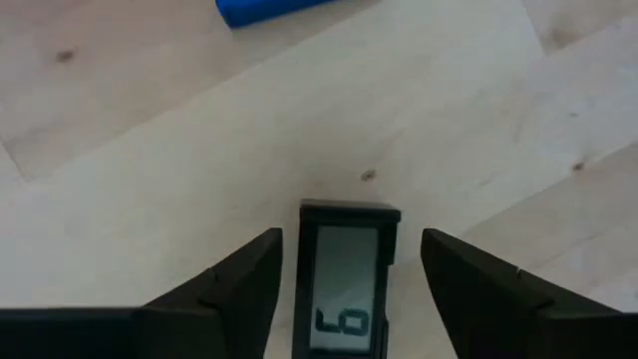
distance from camera to the point at <437, 46>?
A. 3 inches
B. 5 inches
B. 5 inches

Based on this photo, what's the distance between the grey display at pixel <344, 284> and the point at <93, 212>?
A. 11 inches
B. 5 inches
C. 8 inches
D. 4 inches
D. 4 inches

Identify whichever of the point at <232, 335> and the point at <93, 212> lies farther from the camera.
A. the point at <93, 212>
B. the point at <232, 335>
A. the point at <93, 212>

what depth is the point at <157, 179> at
A. 4 inches
B. 14 inches
C. 8 inches
A. 4 inches

Camera-to-point at <203, 33> range?
A. 4 inches
B. 9 inches
A. 4 inches

How far is the point at <131, 35> from where the picture was taken?
A. 4 inches
B. 8 inches
A. 4 inches

